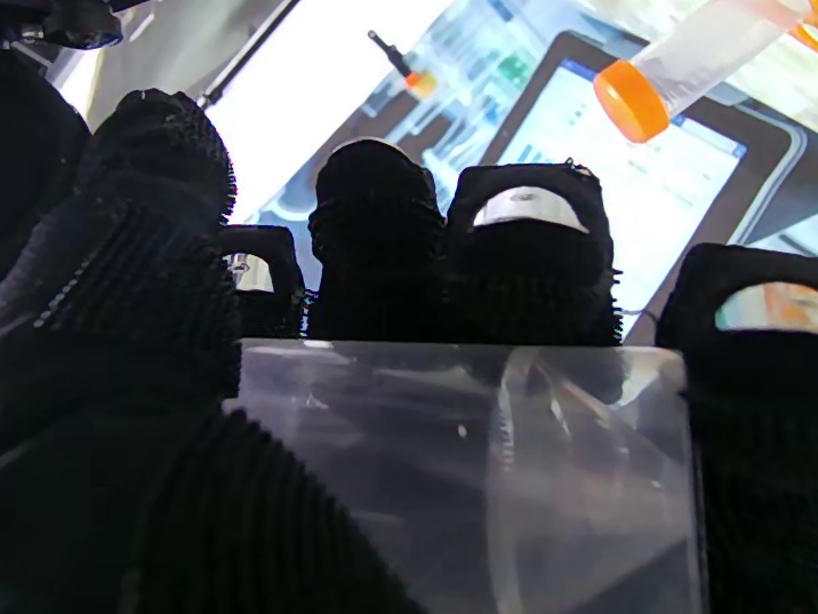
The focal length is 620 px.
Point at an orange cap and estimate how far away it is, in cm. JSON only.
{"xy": [628, 98], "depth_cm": 24.7}
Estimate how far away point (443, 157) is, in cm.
99.4
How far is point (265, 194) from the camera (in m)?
1.191
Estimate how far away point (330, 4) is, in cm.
134.5
